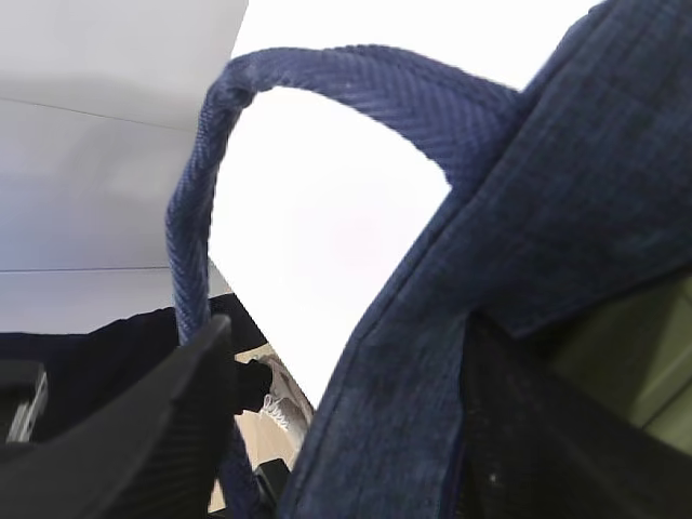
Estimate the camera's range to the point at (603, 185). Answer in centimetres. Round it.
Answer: Roughly 9 centimetres.
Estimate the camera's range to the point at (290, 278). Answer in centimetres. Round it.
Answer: Roughly 49 centimetres.
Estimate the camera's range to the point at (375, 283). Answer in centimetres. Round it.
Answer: Roughly 41 centimetres.
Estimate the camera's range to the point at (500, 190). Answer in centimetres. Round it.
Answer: Roughly 8 centimetres.
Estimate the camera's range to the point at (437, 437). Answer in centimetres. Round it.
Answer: Roughly 13 centimetres.
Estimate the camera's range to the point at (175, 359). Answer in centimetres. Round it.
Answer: Roughly 10 centimetres.
